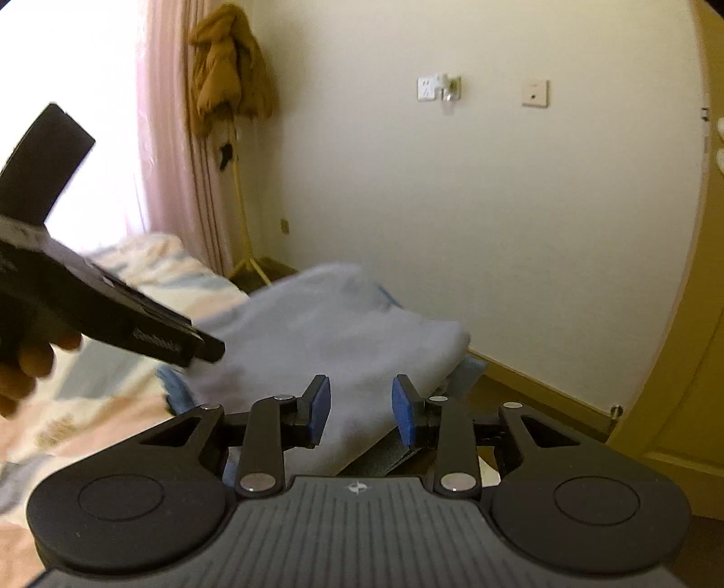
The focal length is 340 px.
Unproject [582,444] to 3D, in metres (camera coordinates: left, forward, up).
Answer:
(-0.052, 0.062, -0.032)

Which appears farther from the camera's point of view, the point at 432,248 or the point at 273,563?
the point at 432,248

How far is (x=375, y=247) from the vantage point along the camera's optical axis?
5.109 ft

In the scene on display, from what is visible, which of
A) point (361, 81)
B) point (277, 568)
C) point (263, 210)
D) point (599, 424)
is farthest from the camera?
point (263, 210)

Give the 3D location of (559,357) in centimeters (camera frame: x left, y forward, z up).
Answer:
(-74.0, 108.6, -18.4)

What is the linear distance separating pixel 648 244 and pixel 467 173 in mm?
664

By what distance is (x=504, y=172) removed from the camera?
0.986 m

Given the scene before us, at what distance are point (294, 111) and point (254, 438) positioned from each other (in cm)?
181.3

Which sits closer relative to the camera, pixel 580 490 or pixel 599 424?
pixel 580 490

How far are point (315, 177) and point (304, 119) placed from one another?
318mm

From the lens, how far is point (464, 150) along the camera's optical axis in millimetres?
1053

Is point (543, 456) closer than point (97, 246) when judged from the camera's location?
Yes

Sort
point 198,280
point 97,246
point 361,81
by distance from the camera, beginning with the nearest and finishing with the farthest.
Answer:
point 198,280 → point 361,81 → point 97,246

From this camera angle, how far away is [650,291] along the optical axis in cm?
76.4

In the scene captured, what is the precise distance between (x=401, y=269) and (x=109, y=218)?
1.570 meters

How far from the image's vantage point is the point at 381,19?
981 mm

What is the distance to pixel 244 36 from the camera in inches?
48.49

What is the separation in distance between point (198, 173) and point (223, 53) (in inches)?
27.53

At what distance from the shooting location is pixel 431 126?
109.7cm

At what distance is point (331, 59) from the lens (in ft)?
4.032

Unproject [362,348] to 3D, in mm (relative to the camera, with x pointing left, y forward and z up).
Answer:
(-2, 249, -31)

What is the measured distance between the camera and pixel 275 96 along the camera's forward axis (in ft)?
5.090

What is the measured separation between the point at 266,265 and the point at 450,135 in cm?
160.9
